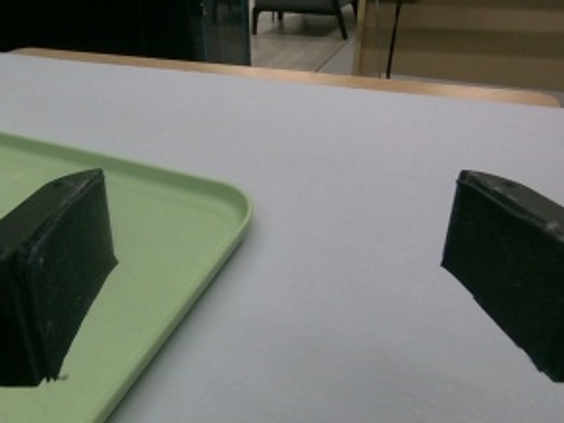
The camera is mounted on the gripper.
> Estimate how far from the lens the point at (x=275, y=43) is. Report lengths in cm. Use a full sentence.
From the lens, the point at (x=275, y=43) is about 323.2 centimetres away.
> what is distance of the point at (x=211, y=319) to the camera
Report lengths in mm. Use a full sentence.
In camera coordinates, the point at (x=211, y=319) has a depth of 196 millimetres.
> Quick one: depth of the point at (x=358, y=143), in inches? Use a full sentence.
The camera sees the point at (x=358, y=143) at a depth of 13.4 inches.
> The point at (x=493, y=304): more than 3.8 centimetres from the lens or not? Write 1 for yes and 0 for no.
1
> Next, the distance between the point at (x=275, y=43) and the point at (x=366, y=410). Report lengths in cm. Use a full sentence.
The segment joining the point at (x=275, y=43) and the point at (x=366, y=410) has a length of 336.7 centimetres.
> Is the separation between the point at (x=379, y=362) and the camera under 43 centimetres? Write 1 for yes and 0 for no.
1
